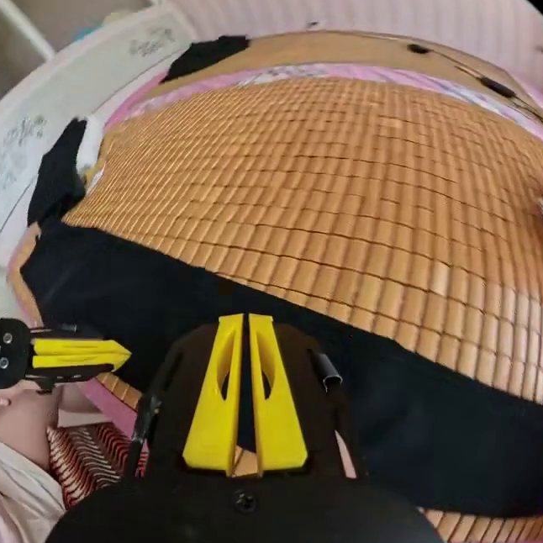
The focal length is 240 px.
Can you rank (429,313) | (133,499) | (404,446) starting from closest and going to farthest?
(133,499) < (404,446) < (429,313)

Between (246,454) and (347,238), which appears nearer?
(246,454)

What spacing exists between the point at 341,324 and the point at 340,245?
0.100 m

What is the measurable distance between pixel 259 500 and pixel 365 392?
0.196m

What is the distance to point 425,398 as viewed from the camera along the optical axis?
180 millimetres

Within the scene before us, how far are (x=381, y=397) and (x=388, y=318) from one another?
0.080 metres

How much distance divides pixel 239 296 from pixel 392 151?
350 mm

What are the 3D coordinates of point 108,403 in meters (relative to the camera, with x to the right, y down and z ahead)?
(-0.238, 0.182, 0.252)

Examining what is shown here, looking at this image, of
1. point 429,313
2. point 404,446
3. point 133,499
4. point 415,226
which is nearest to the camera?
point 133,499

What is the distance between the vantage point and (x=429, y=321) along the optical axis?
217 millimetres

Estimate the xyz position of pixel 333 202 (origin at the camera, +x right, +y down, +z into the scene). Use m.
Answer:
(0.085, -0.096, 0.321)

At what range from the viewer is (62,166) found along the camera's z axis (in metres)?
0.507

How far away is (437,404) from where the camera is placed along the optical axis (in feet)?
0.573

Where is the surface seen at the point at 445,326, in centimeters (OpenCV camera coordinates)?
(18.7, 4.9, 21.0)

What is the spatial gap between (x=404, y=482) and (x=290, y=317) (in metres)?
0.210

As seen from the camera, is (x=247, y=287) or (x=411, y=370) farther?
(x=247, y=287)

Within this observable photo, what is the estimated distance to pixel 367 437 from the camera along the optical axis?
0.175 m

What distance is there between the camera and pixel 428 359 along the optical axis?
0.651 feet

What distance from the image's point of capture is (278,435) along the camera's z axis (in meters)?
0.057

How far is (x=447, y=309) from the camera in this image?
0.715ft

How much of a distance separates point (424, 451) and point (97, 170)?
0.926m

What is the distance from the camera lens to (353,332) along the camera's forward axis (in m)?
0.229

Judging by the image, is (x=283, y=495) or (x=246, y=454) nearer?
(x=283, y=495)
